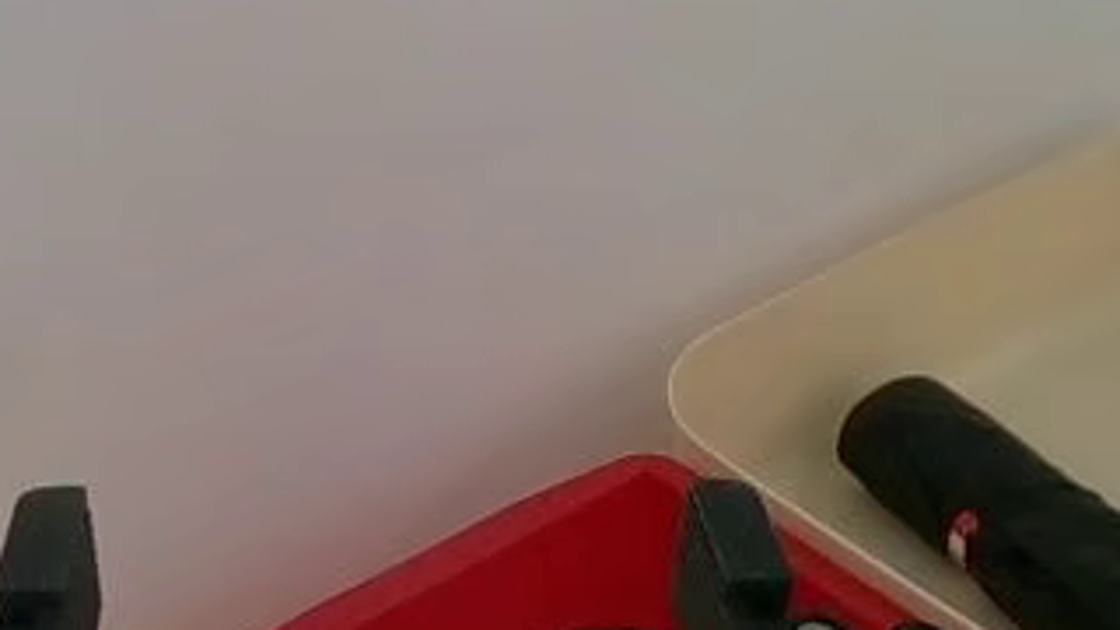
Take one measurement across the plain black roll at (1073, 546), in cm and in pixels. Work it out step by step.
Real size ≈ 4.8 cm
Opposite edges: (1019, 625), (1104, 501)
Apparent size = sqrt((1104 - 1019)^2 + (625 - 501)^2) = 150 px
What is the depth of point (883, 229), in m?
0.567
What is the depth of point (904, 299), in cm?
55.2
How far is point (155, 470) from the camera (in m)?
0.432
